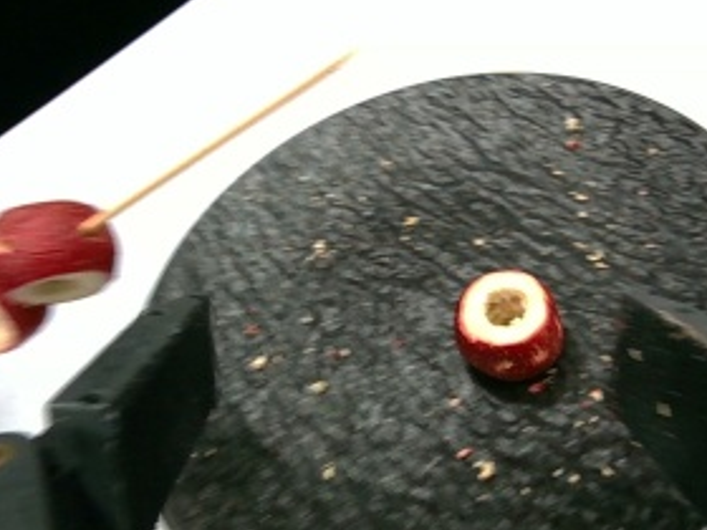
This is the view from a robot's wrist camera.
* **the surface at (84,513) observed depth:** 0.066 m.
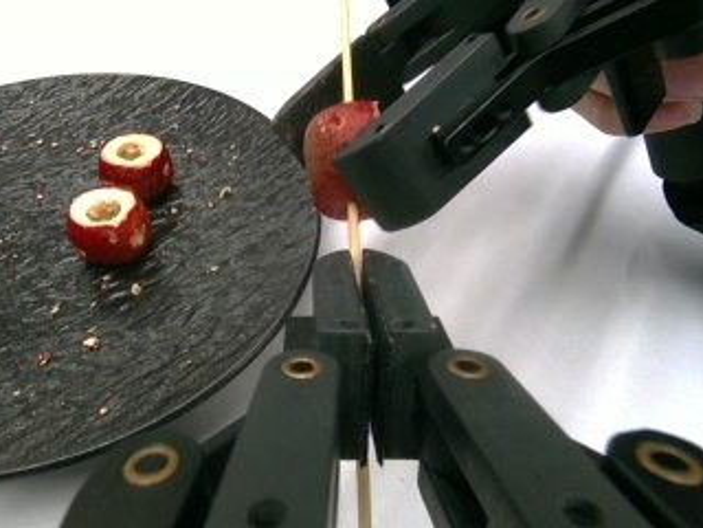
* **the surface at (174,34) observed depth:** 0.330 m.
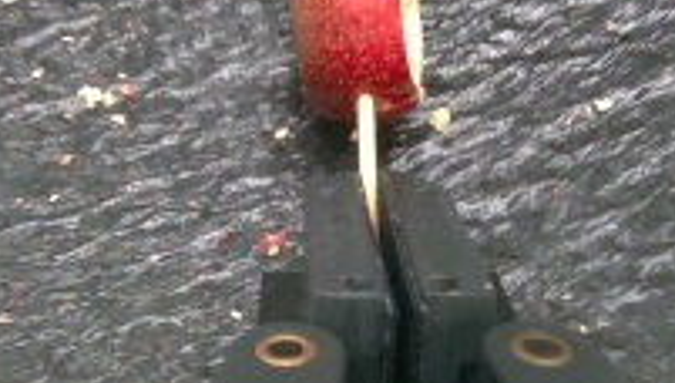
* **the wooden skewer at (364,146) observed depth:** 0.104 m.
